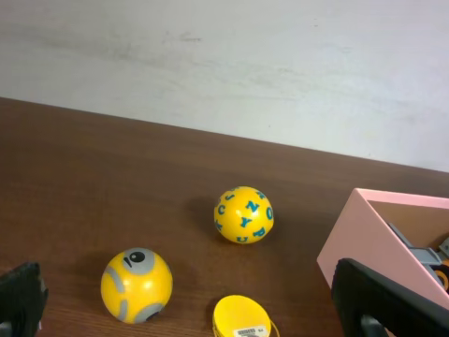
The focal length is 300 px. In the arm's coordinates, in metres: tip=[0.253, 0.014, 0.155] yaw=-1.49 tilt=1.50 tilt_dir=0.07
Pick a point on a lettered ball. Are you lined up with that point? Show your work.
Lettered ball: pixel (243, 213)
Where the gripper would land if lowered vertically: below the image
Gap right in the image ≈ 0.074 m
Gap up in the image ≈ 0.187 m
Image right, in the arm's axes = (cos(yaw), sin(yaw)) = (cos(-1.49), sin(-1.49)) = (0.081, -0.997)
Image up, in the arm's axes = (-sin(yaw), cos(yaw)) = (0.997, 0.081)
Move = gap right * image right + gap up * image up = 0.074 * (0.081, -0.997) + 0.187 * (0.997, 0.081) = (0.192, -0.059) m
Target = tip + move = (0.253, 0.014) + (0.192, -0.059) = (0.445, -0.045) m
Length of the move = sqrt(0.192^2 + (-0.059)^2) = 0.201 m
Lined up (within 0.02 m)? 0.201 >= 0.02, so no
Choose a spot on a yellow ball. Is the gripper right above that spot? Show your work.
Yellow ball: pixel (137, 275)
Where the gripper would land if lowered vertically: below the image
Gap right in the image ≈ -0.022 m
Gap up in the image ≈ 0.091 m
Image right, in the arm's axes = (cos(yaw), sin(yaw)) = (cos(-1.49), sin(-1.49)) = (0.081, -0.997)
Image up, in the arm's axes = (-sin(yaw), cos(yaw)) = (0.997, 0.081)
Move = gap right * image right + gap up * image up = -0.022 * (0.081, -0.997) + 0.091 * (0.997, 0.081) = (0.089, 0.029) m
Target = tip + move = (0.253, 0.014) + (0.089, 0.029) = (0.342, 0.043) m
Length of the move = sqrt(0.089^2 + 0.029^2) = 0.094 m
Lined up (within 0.02 m)? 0.094 >= 0.02, so no
